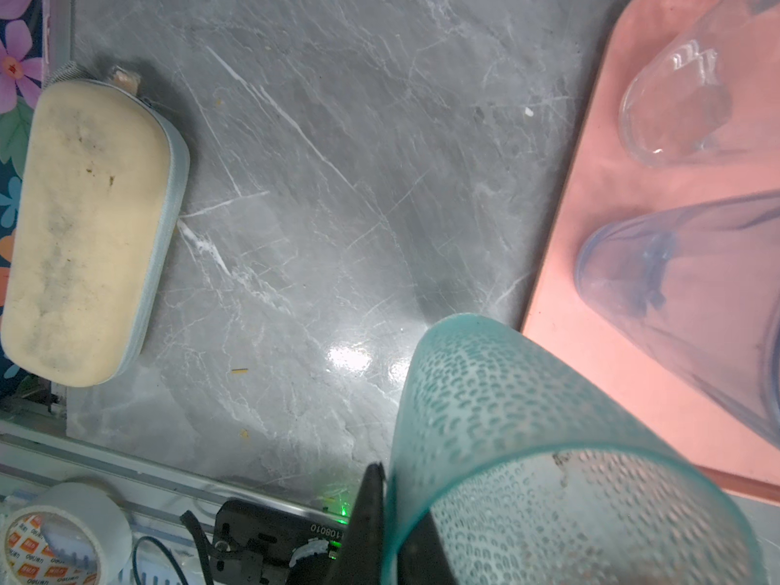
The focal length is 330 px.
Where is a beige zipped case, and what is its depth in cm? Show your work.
Pixel: (91, 227)
Opposite edges: (72, 387), (121, 75)
Size in pixels = √((121 - 72)² + (387 - 75)²) = 316 px
True size ≈ 18.5 cm
Distance = focal length · true size / size in pixels = 330 · 18.5 / 316 = 19.3 cm
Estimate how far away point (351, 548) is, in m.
0.066
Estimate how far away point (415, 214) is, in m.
0.219
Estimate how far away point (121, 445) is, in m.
0.269
